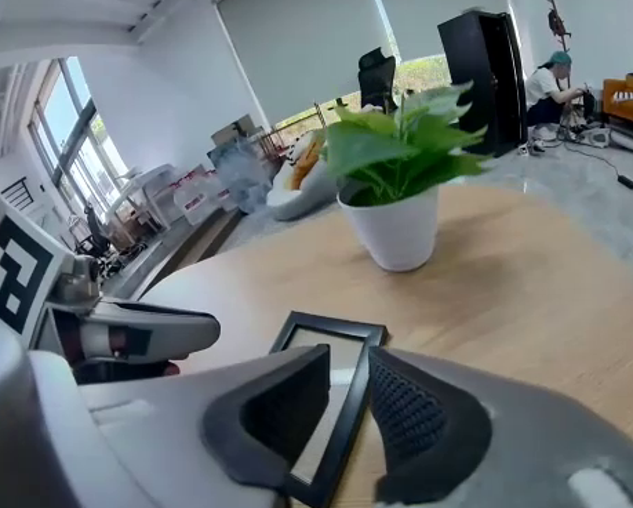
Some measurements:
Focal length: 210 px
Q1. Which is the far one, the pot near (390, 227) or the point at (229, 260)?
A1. The point at (229, 260).

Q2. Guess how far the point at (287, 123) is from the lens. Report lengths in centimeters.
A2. 222.6 centimeters.

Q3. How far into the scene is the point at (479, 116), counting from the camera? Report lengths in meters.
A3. 1.012 meters.

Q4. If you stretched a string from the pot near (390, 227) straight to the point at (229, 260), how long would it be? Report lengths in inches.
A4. 14.6 inches.

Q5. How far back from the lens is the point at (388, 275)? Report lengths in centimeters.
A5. 23.5 centimeters.

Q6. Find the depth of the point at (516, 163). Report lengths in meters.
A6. 0.939 meters.

